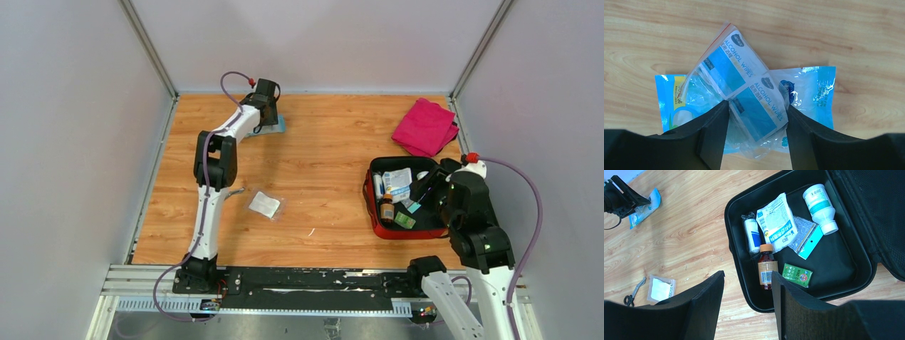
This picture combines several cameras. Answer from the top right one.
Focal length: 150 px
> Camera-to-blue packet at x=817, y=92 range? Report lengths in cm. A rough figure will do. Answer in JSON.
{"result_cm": 15}
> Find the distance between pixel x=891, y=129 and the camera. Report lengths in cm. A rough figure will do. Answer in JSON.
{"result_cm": 16}
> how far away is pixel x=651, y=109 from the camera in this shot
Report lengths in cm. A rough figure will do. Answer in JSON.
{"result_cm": 17}
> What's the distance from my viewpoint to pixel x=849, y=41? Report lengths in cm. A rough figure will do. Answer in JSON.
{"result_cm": 15}
